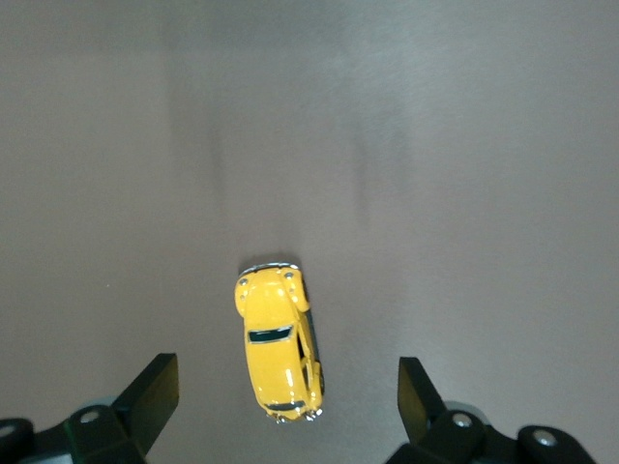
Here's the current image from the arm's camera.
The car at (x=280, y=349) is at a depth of 24.1 cm.
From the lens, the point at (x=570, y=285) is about 24.3 cm away.
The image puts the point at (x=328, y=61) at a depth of 24.3 cm.
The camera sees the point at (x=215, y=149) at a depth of 25.9 cm.
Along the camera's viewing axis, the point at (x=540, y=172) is 23.6 cm out.
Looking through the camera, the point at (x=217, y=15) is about 24.7 cm away.
